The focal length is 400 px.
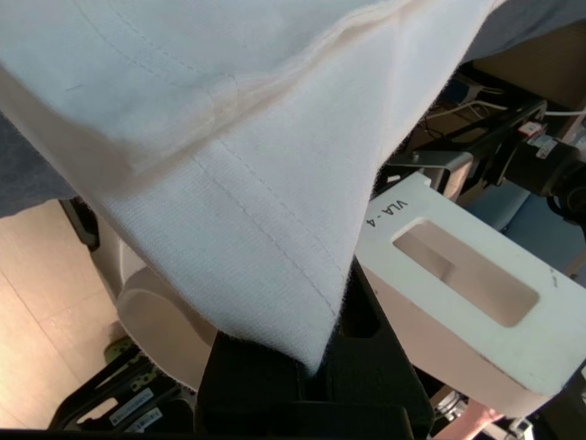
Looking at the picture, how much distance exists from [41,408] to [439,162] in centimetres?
131.6

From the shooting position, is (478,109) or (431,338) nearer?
(431,338)

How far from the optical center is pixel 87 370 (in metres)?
1.198

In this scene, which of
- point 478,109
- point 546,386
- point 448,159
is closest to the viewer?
point 546,386

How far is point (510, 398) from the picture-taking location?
1.149 feet

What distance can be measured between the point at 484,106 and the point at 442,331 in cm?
112.1

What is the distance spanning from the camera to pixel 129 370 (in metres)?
0.334

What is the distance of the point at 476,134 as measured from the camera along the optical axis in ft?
1.869

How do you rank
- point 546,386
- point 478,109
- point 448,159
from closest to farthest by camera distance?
point 546,386 < point 448,159 < point 478,109

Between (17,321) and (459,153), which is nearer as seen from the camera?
(459,153)

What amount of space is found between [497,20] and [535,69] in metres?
1.014

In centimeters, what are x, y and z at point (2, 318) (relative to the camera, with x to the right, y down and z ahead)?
(-68.9, 23.4, 87.8)

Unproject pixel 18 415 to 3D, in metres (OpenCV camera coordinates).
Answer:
(-0.813, 0.581, 1.095)

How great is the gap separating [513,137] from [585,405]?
390 millimetres

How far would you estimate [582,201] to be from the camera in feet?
1.886

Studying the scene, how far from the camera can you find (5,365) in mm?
959

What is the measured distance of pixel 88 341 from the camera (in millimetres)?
1122

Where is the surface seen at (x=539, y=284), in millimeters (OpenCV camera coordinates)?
(234, 62, 400)

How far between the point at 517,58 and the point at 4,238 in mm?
1427

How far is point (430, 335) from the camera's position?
38.9 centimetres

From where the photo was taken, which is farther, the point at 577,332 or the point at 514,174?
the point at 514,174

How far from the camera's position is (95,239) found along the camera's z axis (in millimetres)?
652
